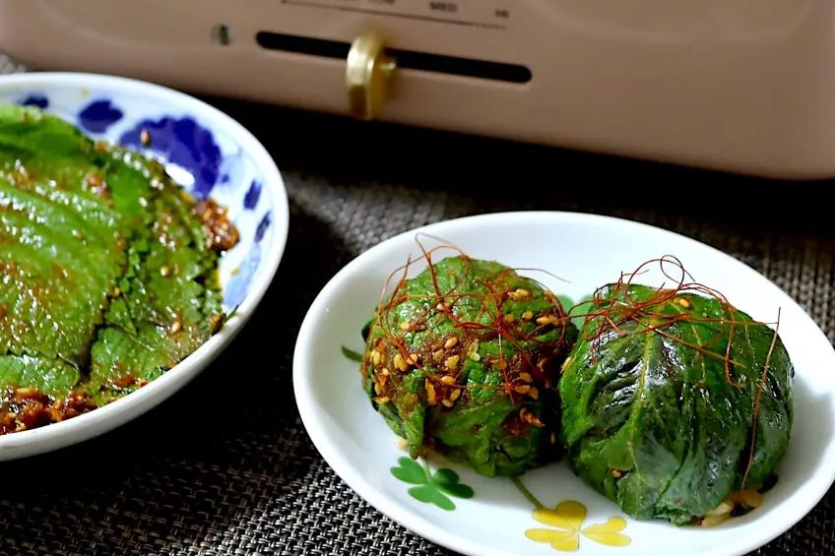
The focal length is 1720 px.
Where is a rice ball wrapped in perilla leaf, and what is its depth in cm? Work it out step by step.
Position in the image: (675, 403)
Edges: (603, 289), (744, 512)
Apparent size = sqrt((744 - 603)**2 + (512 - 289)**2) = 264 px
Real size ~ 7.9 cm
Depth = focal length * real size / apparent size = 1720 * 7.9 / 264 = 51.5 cm
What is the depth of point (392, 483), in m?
0.533
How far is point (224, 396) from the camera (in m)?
0.585
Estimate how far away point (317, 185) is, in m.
0.671
